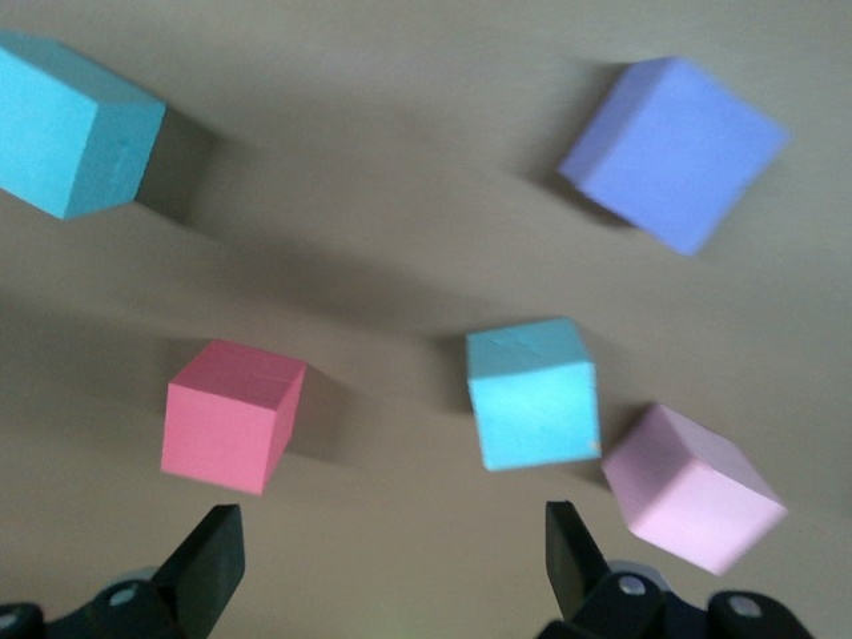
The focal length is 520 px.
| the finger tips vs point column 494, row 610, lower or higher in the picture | higher |
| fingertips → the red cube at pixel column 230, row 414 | 6 inches |
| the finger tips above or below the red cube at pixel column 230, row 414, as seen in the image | below |
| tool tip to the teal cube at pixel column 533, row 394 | 5 inches |
